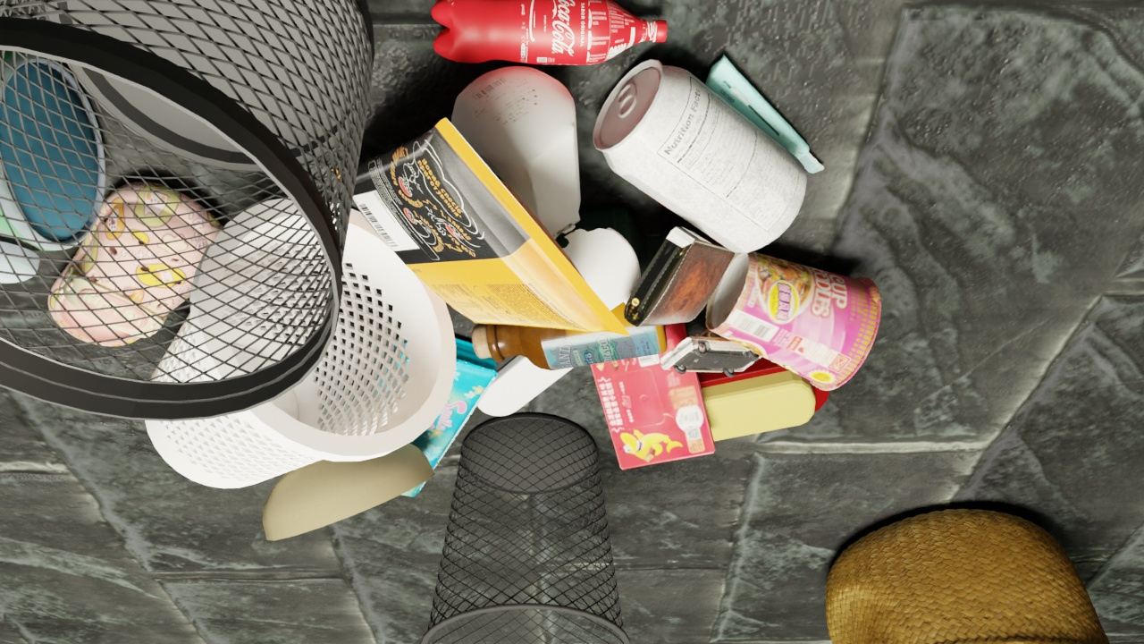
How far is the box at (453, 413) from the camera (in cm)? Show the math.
Edges: (476, 357), (431, 468)
Real span: about 11.5 cm
Span in pixels = sqrt((476 - 431)^2 + (468 - 357)^2) = 120 px
Focal length: about 820 px
Depth = focal length * real span / span in pixels = 820 * 11.5 / 120 = 78.6 cm
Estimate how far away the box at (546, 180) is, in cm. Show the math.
Edges: (471, 82), (637, 280)
Real span: about 17.1 cm
Span in pixels = sqrt((637 - 471)^2 + (280 - 82)^2) = 258 px
Depth = focal length * real span / span in pixels = 820 * 17.1 / 258 = 54.3 cm
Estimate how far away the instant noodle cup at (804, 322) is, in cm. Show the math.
Edges: (724, 272), (871, 350)
Real span: about 13.2 cm
Span in pixels = sqrt((871 - 724)^2 + (350 - 272)^2) = 166 px
Depth = focal length * real span / span in pixels = 820 * 13.2 / 166 = 65.2 cm
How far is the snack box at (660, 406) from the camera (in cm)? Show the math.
Edges: (638, 357), (663, 462)
Real span: about 9.6 cm
Span in pixels = sqrt((663 - 638)^2 + (462 - 357)^2) = 108 px
Depth = focal length * real span / span in pixels = 820 * 9.6 / 108 = 72.9 cm
